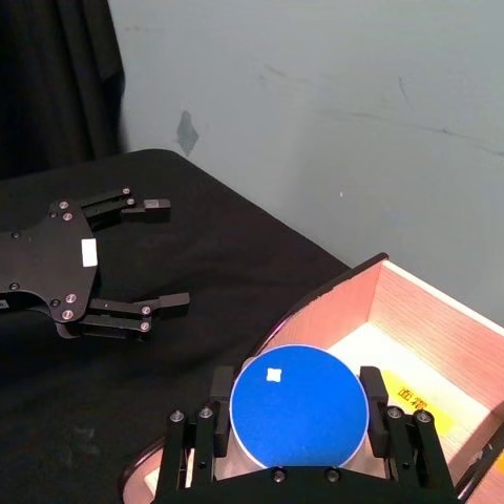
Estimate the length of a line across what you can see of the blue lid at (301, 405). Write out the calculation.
Actual span: about 4.7 cm
Endpoints: (231, 407), (366, 405)
Apparent span = sqrt((366 - 231)^2 + (407 - 405)^2) = 135 px
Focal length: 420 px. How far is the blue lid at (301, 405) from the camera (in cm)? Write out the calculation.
Distance from the camera = focal length * actual span / apparent span = 420 * 4.7 / 135 = 14.6 cm
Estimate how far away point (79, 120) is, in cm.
79.3
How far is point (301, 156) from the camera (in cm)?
49.3
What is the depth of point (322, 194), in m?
0.488
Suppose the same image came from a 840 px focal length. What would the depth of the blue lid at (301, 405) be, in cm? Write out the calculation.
Distance from the camera = focal length * actual span / apparent span = 840 * 4.7 / 135 = 29.2 cm
